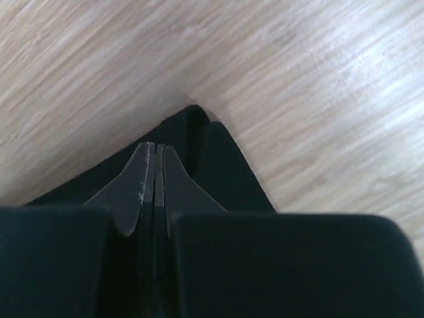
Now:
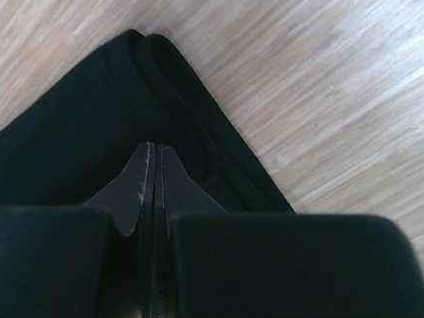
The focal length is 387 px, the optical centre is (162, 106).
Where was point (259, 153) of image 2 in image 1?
hidden
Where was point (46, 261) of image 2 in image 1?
on the gripper
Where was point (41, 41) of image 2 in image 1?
hidden
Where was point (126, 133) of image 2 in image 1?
hidden
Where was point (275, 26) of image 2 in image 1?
hidden
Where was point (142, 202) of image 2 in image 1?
on the gripper
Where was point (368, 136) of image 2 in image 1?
out of view
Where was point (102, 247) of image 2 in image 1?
on the gripper
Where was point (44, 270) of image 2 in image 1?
on the gripper
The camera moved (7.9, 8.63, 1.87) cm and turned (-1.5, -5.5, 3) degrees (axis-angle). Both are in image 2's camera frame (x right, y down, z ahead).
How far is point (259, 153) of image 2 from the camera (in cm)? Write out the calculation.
Same point in image 1: hidden, so can't triangulate
Depth by eye ≈ 19.3 cm
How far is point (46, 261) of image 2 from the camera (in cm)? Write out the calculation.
Same point in image 1: it moves with the camera, so can't triangulate
Depth by eye ≈ 3.2 cm
